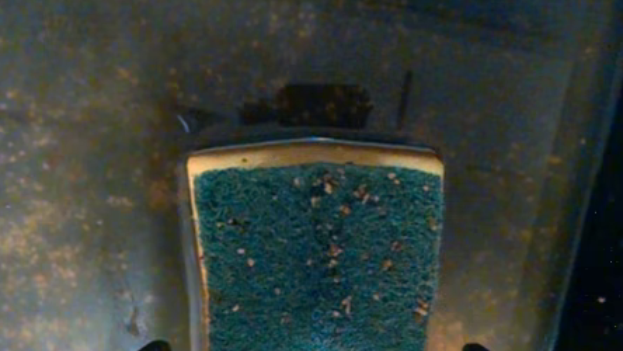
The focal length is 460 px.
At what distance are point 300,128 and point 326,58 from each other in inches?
0.69

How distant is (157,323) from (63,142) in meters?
0.051

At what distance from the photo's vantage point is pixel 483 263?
116mm

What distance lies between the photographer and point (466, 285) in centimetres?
11.7

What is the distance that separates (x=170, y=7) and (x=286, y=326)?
0.252 feet

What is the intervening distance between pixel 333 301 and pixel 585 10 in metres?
0.092

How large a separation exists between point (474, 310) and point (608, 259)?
1.33 inches

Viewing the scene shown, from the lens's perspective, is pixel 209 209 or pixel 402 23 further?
pixel 402 23

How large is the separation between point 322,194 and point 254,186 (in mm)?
13

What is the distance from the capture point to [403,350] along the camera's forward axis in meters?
0.088

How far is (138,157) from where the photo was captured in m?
0.111

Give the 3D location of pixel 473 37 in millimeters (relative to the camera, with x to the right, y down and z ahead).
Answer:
(39, -33, 111)

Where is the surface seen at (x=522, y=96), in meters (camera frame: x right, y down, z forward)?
(0.052, -0.019, 0.113)

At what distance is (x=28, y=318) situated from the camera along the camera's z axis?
11.4 cm

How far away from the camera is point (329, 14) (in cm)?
11.0

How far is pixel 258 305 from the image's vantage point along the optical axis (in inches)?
3.38

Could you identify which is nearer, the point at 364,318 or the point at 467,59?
the point at 364,318

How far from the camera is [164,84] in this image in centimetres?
11.0

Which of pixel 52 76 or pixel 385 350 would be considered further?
pixel 52 76

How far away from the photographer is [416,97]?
112mm

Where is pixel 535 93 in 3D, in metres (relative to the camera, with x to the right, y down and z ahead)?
(0.055, -0.020, 0.113)
